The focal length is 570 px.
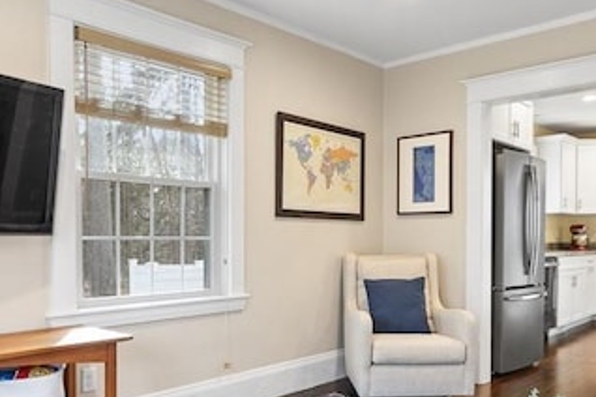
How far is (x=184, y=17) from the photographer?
135 inches

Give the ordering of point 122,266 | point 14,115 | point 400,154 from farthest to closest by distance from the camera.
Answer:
point 400,154, point 122,266, point 14,115

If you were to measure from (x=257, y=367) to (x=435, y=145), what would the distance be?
221 cm

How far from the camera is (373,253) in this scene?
4752 mm

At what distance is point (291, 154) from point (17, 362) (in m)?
2.28

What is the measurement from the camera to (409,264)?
4.21 meters

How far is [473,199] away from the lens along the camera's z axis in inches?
171

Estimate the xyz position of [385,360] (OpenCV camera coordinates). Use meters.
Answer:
(0.55, 1.02, 3.53)

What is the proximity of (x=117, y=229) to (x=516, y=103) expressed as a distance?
139 inches

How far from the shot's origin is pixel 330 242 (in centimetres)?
431

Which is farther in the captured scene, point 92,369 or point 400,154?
point 400,154

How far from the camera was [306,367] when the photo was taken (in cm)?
403

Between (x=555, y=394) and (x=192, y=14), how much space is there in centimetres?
352

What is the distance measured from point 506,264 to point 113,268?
3065mm

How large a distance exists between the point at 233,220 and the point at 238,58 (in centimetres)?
103

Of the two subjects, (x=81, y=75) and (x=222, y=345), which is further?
(x=222, y=345)

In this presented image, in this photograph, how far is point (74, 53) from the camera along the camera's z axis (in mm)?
2895

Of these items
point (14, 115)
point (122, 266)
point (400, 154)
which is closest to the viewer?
point (14, 115)

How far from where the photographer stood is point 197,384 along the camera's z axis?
11.0 ft

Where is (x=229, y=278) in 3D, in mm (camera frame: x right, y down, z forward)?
(-432, 509, 3581)

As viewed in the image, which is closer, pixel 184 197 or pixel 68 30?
pixel 68 30

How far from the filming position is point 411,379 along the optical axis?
3534mm

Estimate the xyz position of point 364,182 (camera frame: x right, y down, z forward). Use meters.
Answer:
(0.54, -0.12, 4.67)
